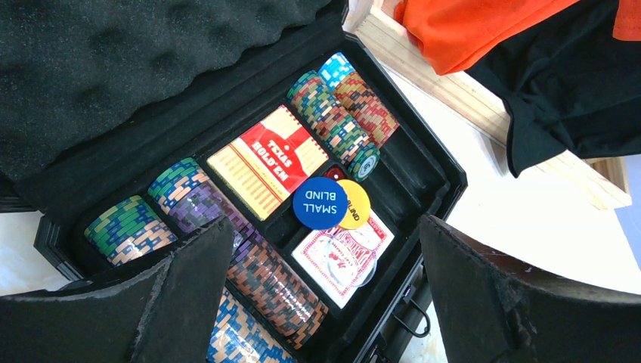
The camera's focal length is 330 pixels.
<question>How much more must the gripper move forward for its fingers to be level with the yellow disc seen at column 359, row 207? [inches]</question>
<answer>~3.9 inches</answer>
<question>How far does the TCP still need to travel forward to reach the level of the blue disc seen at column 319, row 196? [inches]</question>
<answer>~3.8 inches</answer>
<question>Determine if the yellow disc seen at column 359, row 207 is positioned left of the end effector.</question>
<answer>nope</answer>
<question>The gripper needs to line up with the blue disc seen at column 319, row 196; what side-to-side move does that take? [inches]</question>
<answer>left: 0.2 inches</answer>
